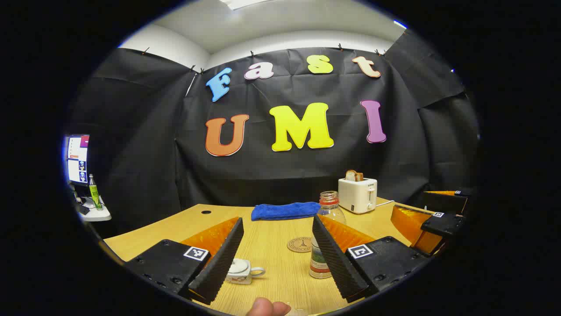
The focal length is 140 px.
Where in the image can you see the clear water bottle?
(331,210)

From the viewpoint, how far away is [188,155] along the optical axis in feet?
2.57

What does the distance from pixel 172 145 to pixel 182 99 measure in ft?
1.44

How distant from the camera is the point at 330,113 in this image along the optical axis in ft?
2.33

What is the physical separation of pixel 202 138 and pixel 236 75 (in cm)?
59.3

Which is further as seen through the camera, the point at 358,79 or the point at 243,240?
the point at 358,79

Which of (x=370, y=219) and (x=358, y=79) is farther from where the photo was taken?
(x=358, y=79)

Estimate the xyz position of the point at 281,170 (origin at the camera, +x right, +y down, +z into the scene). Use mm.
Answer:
(14, 53, 722)

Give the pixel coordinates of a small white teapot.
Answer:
[240, 271]

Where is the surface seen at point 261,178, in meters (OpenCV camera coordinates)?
(-0.089, 0.098, 0.726)

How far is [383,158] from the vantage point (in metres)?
0.65

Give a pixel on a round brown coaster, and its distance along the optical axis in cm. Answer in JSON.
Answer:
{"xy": [302, 244], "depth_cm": 32.5}

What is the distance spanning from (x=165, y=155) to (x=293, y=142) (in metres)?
0.85

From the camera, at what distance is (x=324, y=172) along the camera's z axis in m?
0.69

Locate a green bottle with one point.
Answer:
[94, 192]

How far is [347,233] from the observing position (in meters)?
0.10

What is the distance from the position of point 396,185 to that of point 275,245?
0.79 meters

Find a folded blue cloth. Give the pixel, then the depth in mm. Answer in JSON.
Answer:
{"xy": [285, 210], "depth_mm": 581}

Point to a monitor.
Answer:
[78,158]

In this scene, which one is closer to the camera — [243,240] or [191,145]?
[243,240]

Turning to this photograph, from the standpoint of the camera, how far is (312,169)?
0.70m

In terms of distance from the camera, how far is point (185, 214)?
54.1cm

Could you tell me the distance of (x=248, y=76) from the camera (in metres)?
0.79
